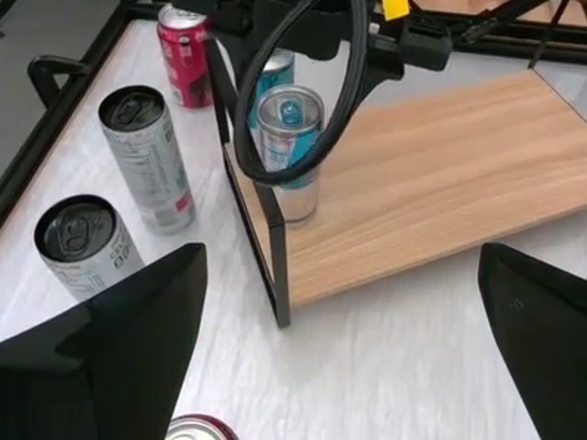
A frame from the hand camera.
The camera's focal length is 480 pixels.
The forward offset of the silver can at pixel 86,247 from the gripper's fingertips along the tool axis is 18 cm.
The left/right displacement of the silver can at pixel 86,247 relative to the tool tip is 15 cm to the left.
Counting only the direction the gripper points, the blue can at pixel 280,71 is ahead of the jaw tips by 31 cm.
